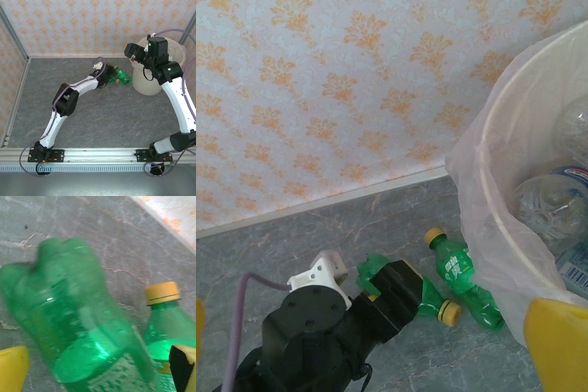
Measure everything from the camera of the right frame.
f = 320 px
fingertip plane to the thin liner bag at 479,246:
93 millimetres
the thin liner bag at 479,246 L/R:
right
